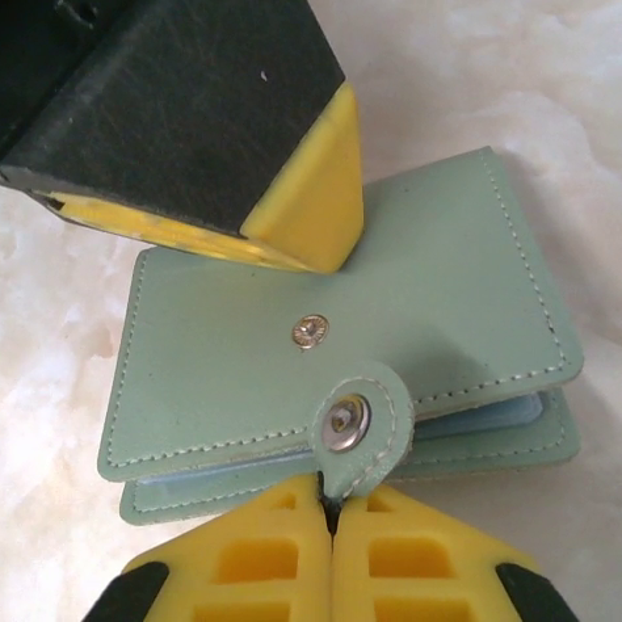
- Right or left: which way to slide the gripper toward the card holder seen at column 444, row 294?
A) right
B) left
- A
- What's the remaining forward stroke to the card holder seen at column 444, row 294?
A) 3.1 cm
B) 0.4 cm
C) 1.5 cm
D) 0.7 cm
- A
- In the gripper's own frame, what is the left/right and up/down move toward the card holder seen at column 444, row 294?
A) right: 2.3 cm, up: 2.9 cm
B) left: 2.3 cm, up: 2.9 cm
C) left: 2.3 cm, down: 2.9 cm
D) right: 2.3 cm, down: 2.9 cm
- A
